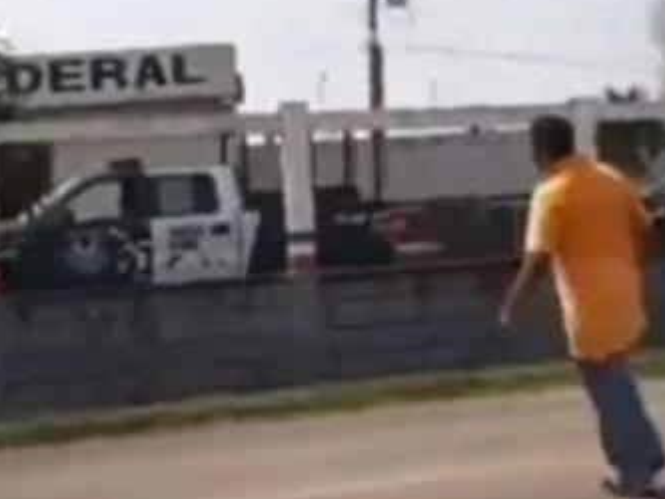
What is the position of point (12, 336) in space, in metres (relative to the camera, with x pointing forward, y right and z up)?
(18.90, -2.16, -0.59)

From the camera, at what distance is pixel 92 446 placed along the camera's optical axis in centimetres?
1487

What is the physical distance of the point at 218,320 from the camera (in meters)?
19.7

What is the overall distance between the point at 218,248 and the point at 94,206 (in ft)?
3.91

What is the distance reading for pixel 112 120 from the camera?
2237cm

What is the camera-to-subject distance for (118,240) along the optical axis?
22995 millimetres

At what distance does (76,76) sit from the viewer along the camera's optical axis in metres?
27.8

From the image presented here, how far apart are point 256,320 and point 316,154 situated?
2.09 metres

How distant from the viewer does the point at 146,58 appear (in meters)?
28.3

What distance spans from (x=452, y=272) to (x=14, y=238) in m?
3.39

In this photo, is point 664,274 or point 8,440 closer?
point 8,440

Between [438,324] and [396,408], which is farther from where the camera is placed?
[438,324]

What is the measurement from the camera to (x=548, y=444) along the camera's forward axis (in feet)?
42.1

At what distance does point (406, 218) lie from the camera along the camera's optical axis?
22.7 meters

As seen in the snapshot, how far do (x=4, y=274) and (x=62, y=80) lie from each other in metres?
6.50

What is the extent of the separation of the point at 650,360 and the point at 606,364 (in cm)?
791

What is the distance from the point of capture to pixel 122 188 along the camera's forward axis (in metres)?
23.4

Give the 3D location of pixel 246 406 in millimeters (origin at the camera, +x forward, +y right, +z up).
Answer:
(16803, -518, -945)

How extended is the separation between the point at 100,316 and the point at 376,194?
4714 mm

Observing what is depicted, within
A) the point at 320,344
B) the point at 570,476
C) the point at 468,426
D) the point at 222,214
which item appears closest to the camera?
the point at 570,476

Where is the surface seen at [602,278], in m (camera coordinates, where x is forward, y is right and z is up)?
(10.57, 1.02, -0.11)

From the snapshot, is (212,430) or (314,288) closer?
(212,430)

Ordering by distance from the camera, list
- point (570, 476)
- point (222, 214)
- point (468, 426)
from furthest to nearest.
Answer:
point (222, 214) > point (468, 426) > point (570, 476)
